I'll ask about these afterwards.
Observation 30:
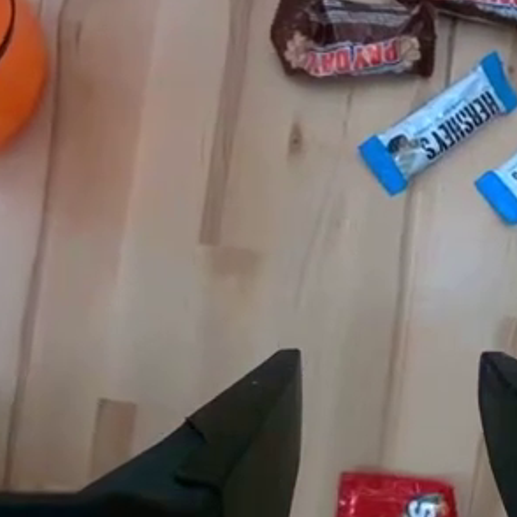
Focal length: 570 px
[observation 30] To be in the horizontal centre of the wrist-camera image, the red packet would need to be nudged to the left.
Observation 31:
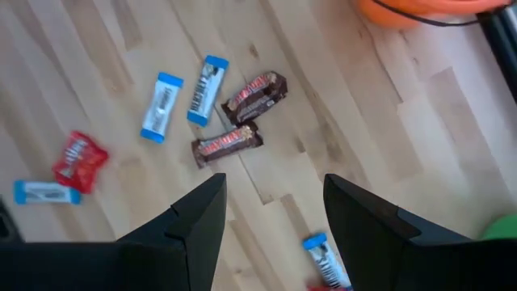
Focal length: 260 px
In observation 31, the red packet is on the left.
